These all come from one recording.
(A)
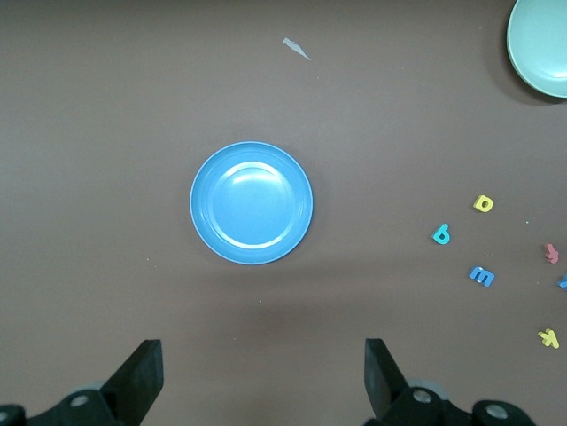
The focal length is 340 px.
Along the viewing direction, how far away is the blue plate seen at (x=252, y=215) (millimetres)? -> About 570 mm
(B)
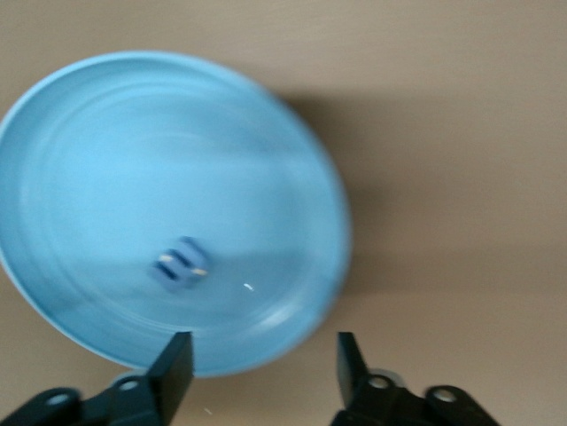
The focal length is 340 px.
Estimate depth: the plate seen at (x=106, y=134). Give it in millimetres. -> About 185 mm
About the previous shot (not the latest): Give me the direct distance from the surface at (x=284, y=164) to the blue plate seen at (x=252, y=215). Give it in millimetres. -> About 98 mm
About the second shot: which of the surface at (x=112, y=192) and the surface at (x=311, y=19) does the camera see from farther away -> The surface at (x=112, y=192)
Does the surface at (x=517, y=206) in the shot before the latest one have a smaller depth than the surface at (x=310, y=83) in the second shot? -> Nope
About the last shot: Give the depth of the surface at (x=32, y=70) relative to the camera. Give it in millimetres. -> About 180 mm
